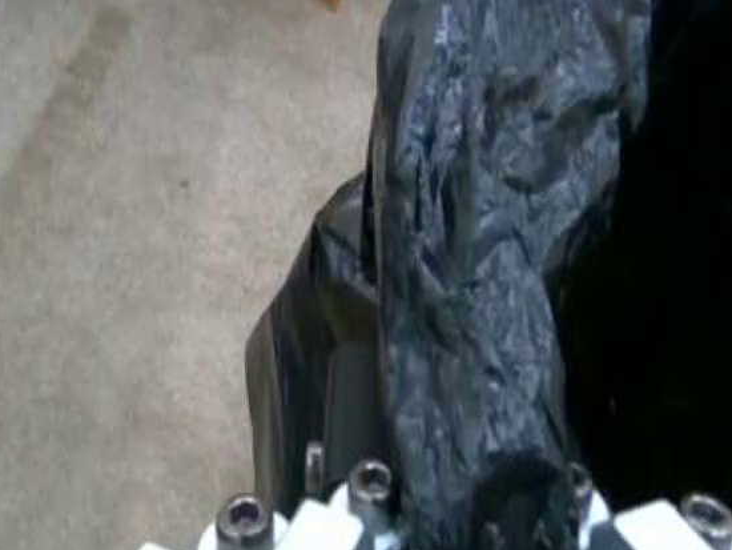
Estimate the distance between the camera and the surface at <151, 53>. Approx. 33.7 inches
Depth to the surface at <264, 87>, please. Approx. 35.2 inches
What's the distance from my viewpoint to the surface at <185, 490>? Approx. 20.2 inches
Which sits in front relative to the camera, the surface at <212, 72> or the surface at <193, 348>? The surface at <193, 348>
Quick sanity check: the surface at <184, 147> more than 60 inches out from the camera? No
